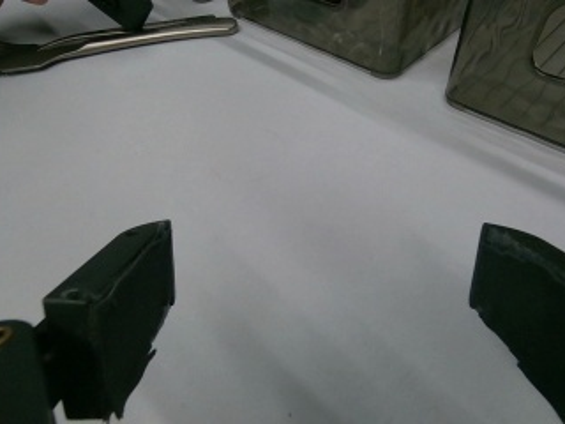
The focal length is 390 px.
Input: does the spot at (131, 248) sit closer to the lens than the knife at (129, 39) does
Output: Yes.
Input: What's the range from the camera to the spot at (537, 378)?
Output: About 73 mm.
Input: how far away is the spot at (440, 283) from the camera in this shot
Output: About 138 mm.
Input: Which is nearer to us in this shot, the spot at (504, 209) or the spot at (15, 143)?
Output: The spot at (504, 209).
